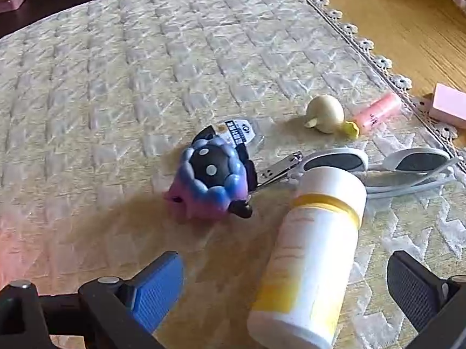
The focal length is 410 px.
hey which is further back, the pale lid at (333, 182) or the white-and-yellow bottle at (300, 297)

the pale lid

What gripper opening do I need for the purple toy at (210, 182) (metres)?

approximately 0.045 m

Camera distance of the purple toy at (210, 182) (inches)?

approximately 9.2 in

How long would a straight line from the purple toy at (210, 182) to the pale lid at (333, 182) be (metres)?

approximately 0.071 m

